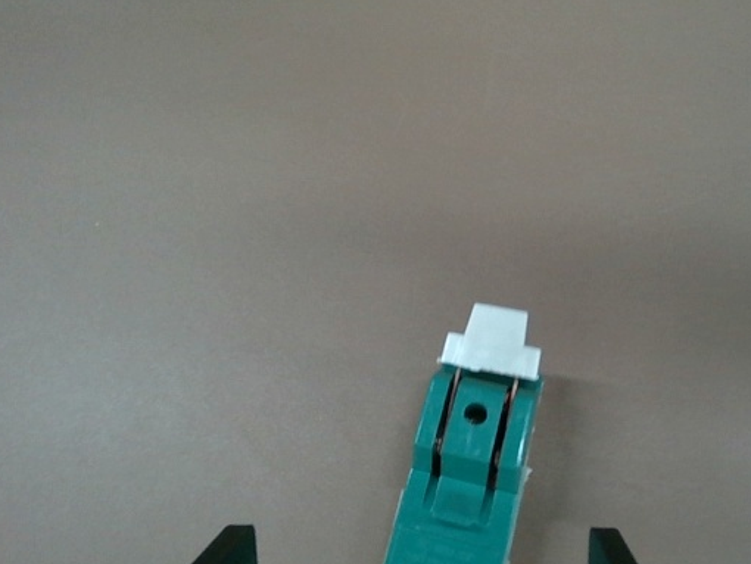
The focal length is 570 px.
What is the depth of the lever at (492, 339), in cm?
22.8
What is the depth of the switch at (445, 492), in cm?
21.4
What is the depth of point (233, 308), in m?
0.288
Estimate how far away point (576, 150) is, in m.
0.314
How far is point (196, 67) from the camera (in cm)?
35.8
